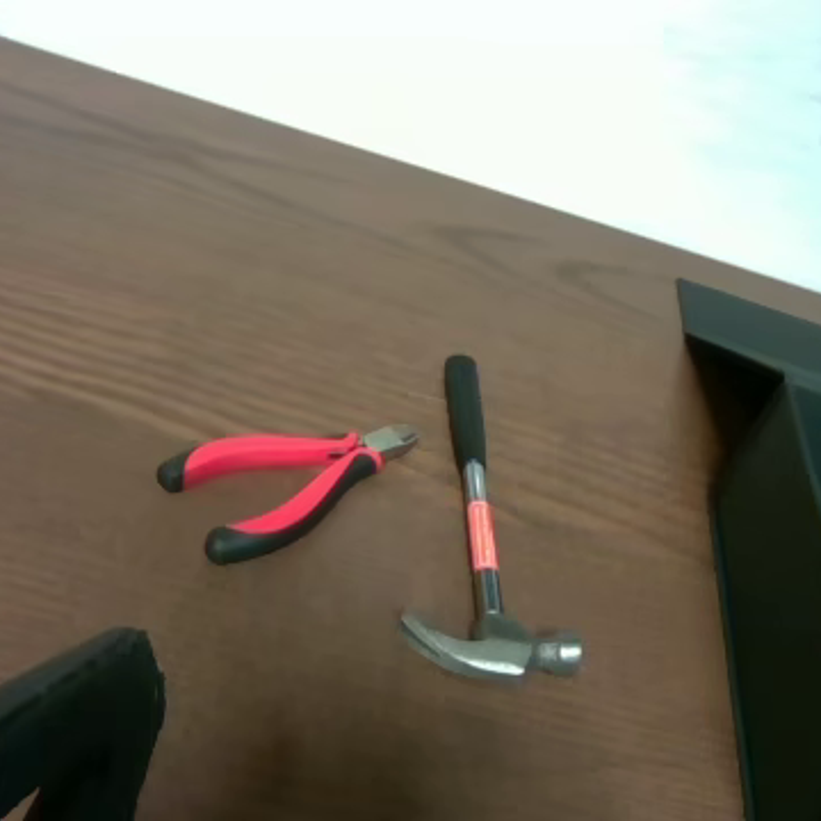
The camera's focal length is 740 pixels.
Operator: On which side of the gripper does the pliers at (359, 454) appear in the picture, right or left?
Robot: left
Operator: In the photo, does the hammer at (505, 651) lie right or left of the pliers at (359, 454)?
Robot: right
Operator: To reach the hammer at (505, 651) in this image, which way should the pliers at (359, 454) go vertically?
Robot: down
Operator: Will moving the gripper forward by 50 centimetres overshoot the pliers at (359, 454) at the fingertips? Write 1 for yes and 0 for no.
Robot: 1
